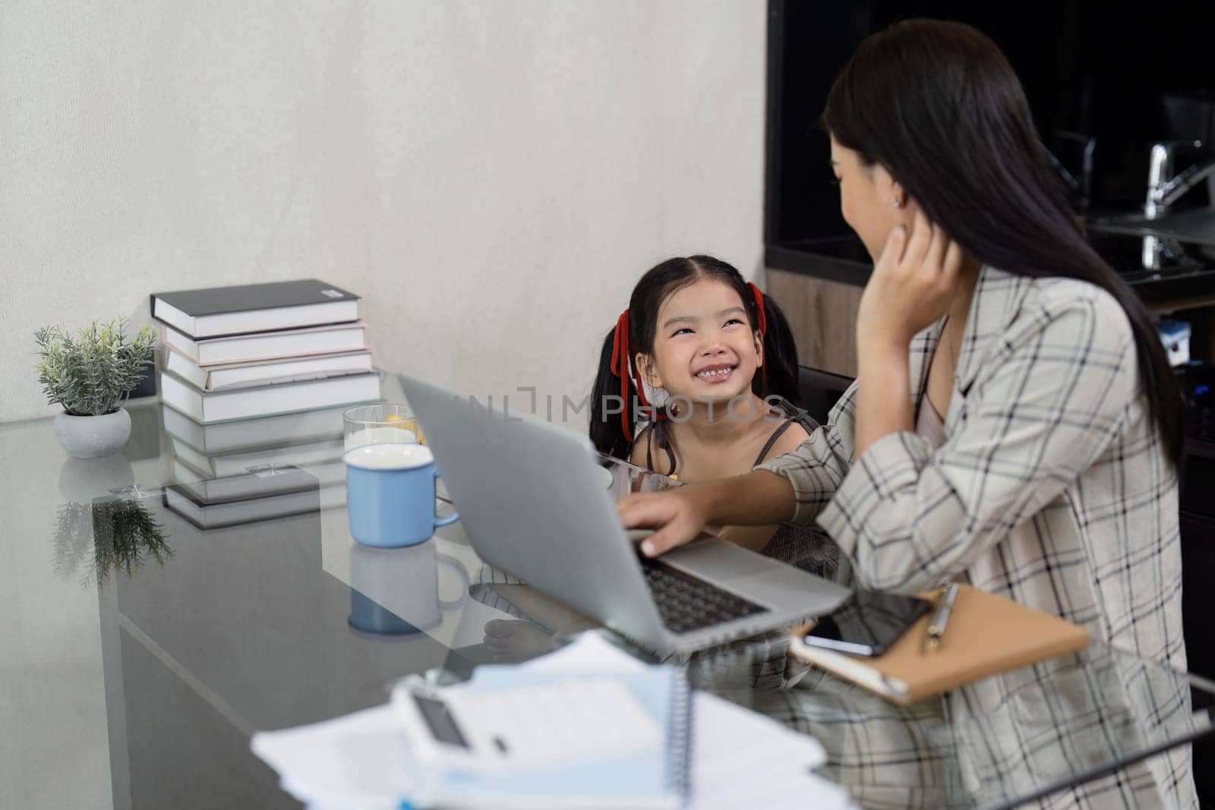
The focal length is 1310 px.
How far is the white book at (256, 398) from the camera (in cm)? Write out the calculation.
Edges: (159, 398), (378, 399)
Actual size ≈ 32.4 cm
Size in the image = √((378 - 159)² + (399 - 398)²) = 219 px
Depth = focal length · actual size / size in the image = 1310 · 32.4 / 219 = 193.8 cm
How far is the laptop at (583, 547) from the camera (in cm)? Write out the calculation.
Edges: (396, 377), (815, 618)
Actual size ≈ 41.7 cm
Size in the image = √((815 - 396)² + (618 - 377)²) = 483 px
Depth = focal length · actual size / size in the image = 1310 · 41.7 / 483 = 113.1 cm
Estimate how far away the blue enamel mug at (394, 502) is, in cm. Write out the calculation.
Edges: (348, 514), (458, 515)
Actual size ≈ 11.3 cm
Size in the image = √((458 - 348)² + (515 - 514)²) = 110 px
Depth = focal length · actual size / size in the image = 1310 · 11.3 / 110 = 134.6 cm
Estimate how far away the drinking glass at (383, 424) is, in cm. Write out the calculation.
Edges: (343, 434), (420, 428)
Actual size ≈ 8.9 cm
Size in the image = √((420 - 343)² + (434 - 428)²) = 77 px
Depth = focal length · actual size / size in the image = 1310 · 8.9 / 77 = 151.4 cm
